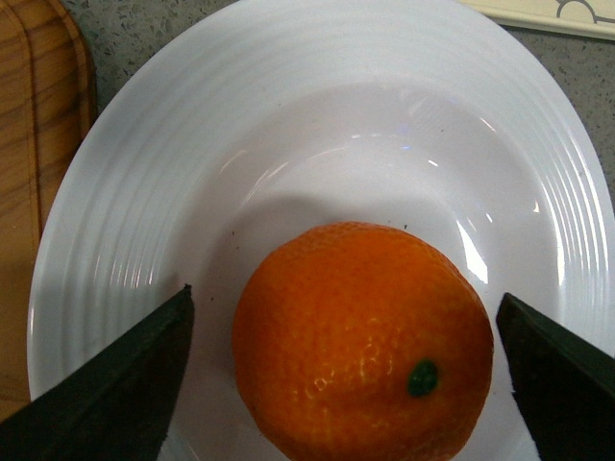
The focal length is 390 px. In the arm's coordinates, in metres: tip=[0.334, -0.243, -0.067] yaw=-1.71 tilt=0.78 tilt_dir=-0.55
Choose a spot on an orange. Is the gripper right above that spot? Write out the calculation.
Orange: at (360, 341)
Where the gripper would land: (346, 305)
Error right in the image: about -0.005 m, ignoring height (the point only appears right of the landing spot because of the viewpoint)
Error up in the image: about -0.007 m
Image right, in the arm's axes = (cos(yaw), sin(yaw)) = (cos(-1.71), sin(-1.71)) = (-0.139, -0.990)
Image up, in the arm's axes = (-sin(yaw), cos(yaw)) = (0.990, -0.139)
Move = error right * image right + error up * image up = -0.005 * (-0.139, -0.990) + (-0.007) * (0.990, -0.139) = (-0.006, 0.006) m
Target = tip + move = (0.334, -0.243) + (-0.006, 0.006) = (0.328, -0.237) m
Distance to move = sqrt((-0.006)^2 + 0.006^2) = 0.008 m
Lined up (within 0.02 m)? 0.008 < 0.02, so yes
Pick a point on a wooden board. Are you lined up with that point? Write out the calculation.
Wooden board: at (30, 191)
Where the gripper would land: (346, 305)
Error right in the image: about -0.083 m
Error up in the image: about 0.030 m
Image right, in the arm's axes = (cos(yaw), sin(yaw)) = (cos(-1.71), sin(-1.71)) = (-0.139, -0.990)
Image up, in the arm's axes = (-sin(yaw), cos(yaw)) = (0.990, -0.139)
Move = error right * image right + error up * image up = -0.083 * (-0.139, -0.990) + 0.030 * (0.990, -0.139) = (0.041, 0.078) m
Target = tip + move = (0.334, -0.243) + (0.041, 0.078) = (0.375, -0.165) m
Distance to move = sqrt(0.041^2 + 0.078^2) = 0.088 m
Lined up (within 0.02 m)? 0.088 >= 0.02, so no
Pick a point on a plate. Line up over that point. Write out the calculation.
Plate: at (124, 191)
Where the gripper would land: (346, 305)
Error right in the image: about -0.056 m
Error up in the image: about 0.028 m
Image right, in the arm's axes = (cos(yaw), sin(yaw)) = (cos(-1.71), sin(-1.71)) = (-0.139, -0.990)
Image up, in the arm's axes = (-sin(yaw), cos(yaw)) = (0.990, -0.139)
Move = error right * image right + error up * image up = -0.056 * (-0.139, -0.990) + 0.028 * (0.990, -0.139) = (0.036, 0.052) m
Target = tip + move = (0.334, -0.243) + (0.036, 0.052) = (0.370, -0.191) m
Distance to move = sqrt(0.036^2 + 0.052^2) = 0.063 m
Lined up before the move (within 0.02 m)? 0.063 >= 0.02, so no
